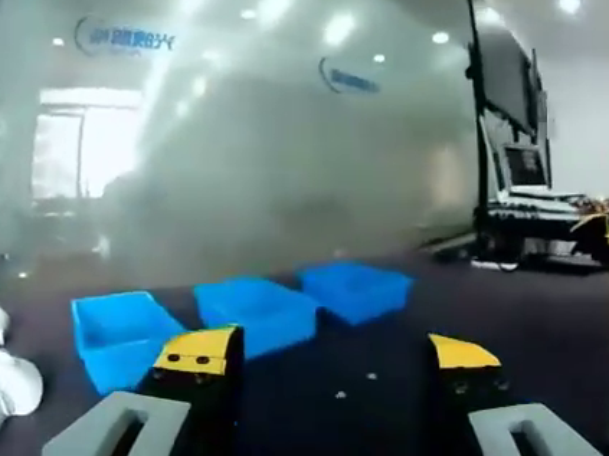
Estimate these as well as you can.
Let me know the depth of the surface at (438,144).
Answer: 44.3 inches
Let me know the depth of the surface at (223,134).
Answer: 25.4 inches
Let me know the depth of the surface at (462,36).
Answer: 49.4 inches
Let me know the depth of the surface at (409,22).
Answer: 38.7 inches
Let me know the depth of the surface at (233,338).
Answer: 4.1 inches
